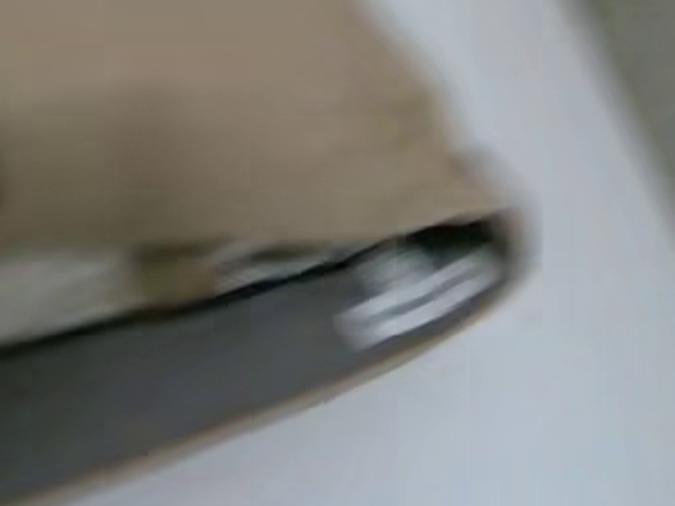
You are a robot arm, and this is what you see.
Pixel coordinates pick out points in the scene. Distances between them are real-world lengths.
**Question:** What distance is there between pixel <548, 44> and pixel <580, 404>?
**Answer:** approx. 251 mm

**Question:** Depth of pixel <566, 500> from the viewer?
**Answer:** approx. 444 mm

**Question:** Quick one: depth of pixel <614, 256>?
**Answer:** approx. 557 mm

